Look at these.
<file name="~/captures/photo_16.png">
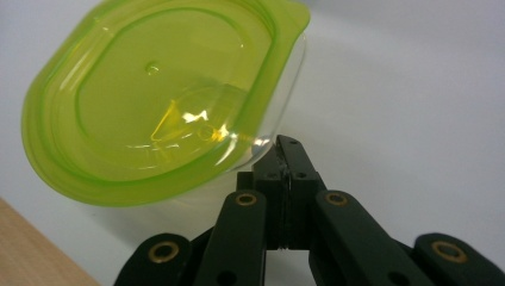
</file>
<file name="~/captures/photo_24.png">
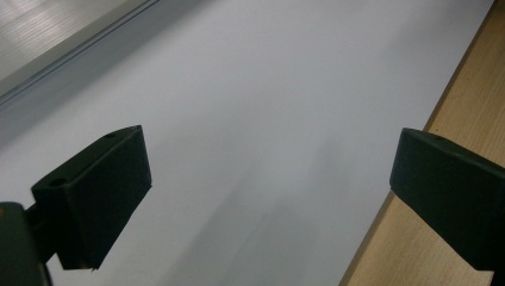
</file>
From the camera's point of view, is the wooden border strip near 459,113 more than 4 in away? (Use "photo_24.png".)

yes

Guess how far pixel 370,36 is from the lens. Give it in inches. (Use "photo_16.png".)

6.3 in

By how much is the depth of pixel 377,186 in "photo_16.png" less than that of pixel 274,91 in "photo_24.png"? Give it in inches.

1.7 in

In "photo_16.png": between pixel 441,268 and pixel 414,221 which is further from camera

pixel 414,221

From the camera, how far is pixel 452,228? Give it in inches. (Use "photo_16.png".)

4.9 in

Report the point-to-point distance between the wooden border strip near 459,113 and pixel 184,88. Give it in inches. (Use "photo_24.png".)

7.5 in

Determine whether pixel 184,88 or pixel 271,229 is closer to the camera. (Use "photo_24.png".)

pixel 271,229

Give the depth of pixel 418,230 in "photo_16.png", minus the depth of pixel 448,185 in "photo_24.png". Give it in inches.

2.2 in

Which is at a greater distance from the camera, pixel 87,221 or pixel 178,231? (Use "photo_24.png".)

pixel 178,231

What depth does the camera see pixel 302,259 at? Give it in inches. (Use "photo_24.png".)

4.8 in

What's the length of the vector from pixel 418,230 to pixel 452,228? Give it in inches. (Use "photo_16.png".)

0.6 in

